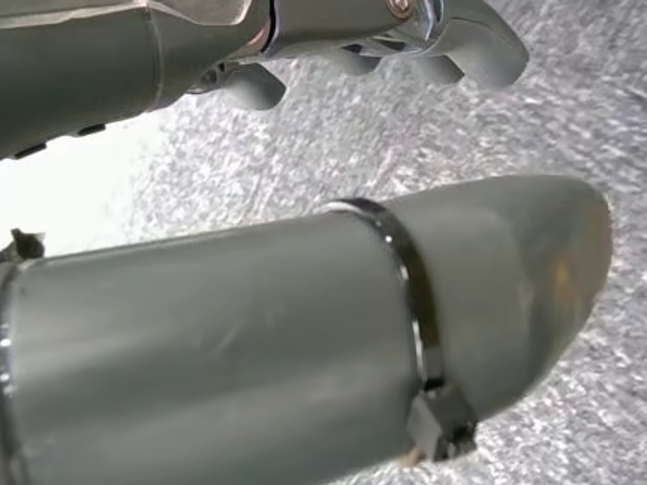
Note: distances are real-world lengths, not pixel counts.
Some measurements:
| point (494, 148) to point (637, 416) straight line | 30 centimeters |
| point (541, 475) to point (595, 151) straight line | 32 centimeters |
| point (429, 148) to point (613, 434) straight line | 37 centimeters |
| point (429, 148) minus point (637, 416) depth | 19 centimeters |
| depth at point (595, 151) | 61 centimeters |
